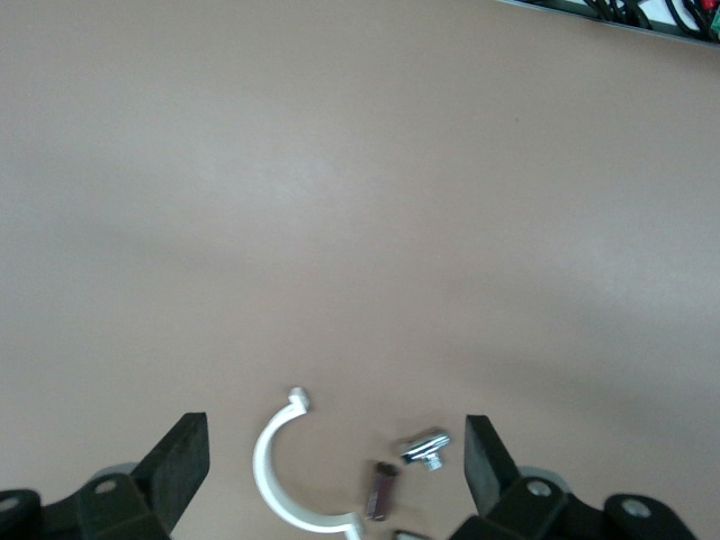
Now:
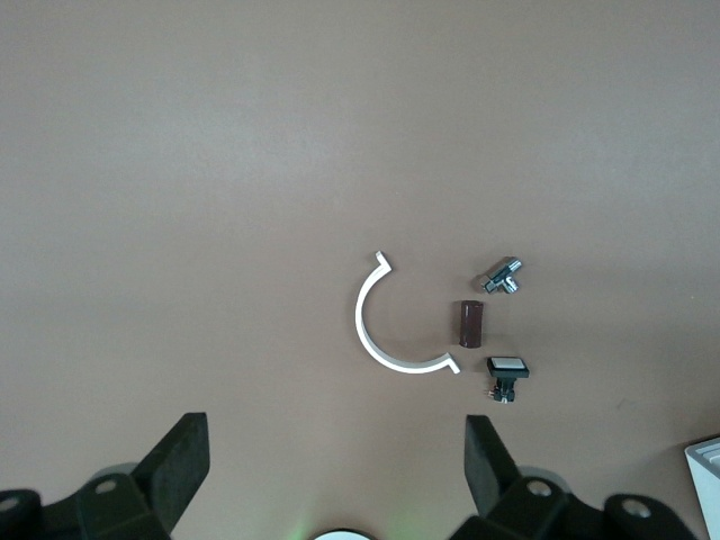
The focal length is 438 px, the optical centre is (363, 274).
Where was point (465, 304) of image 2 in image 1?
[379, 469]
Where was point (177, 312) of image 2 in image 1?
[80, 394]
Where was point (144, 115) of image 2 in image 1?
[90, 188]
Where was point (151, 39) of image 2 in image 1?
[113, 116]
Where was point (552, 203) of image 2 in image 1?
[499, 381]
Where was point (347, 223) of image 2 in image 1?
[271, 348]
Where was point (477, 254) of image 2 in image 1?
[404, 416]
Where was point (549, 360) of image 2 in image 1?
out of view
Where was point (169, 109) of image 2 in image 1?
[116, 188]
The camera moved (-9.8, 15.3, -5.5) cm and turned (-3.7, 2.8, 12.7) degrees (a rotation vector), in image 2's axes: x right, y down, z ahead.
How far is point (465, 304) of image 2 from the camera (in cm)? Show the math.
Same point in image 1: (379, 469)
Lens distortion: small
Corrected for the turn = (379, 469) rotated by (3.7, -2.8, -12.7) degrees = (396, 430)
Shift in y = 430 - 304 = 126 px
Pixels from centre = 430 - 274 = 156 px
Depth = (focal length · move down - pixels from centre · move ahead) / shift = (438 · 15.3 - 156 · (-5.5)) / 126 = (6701.4 - (-858)) / 126 = 7559.4 / 126 = 60.0 cm
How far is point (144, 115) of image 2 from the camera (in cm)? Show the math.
Same point in image 1: (90, 188)
Lens distortion: small
Corrected for the turn = (90, 188) rotated by (3.7, -2.8, -12.7) degrees = (40, 223)
Shift in y = 223 - 115 = 108 px
Pixels from centre = 223 - 274 = -51 px
Depth = (focal length · move down - pixels from centre · move ahead) / shift = (438 · 15.3 - (-51) · (-5.5)) / 108 = (6701.4 - 280.5) / 108 = 6420.9 / 108 = 59.5 cm
